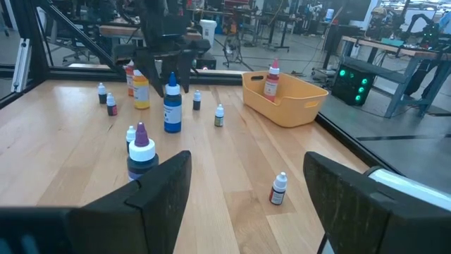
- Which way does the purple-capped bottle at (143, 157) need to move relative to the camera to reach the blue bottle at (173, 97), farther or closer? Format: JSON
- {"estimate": "farther"}
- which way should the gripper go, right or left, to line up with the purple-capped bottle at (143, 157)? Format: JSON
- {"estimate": "left"}
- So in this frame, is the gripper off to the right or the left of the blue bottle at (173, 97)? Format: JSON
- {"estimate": "right"}
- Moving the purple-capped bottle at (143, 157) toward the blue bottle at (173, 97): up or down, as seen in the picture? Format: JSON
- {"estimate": "up"}
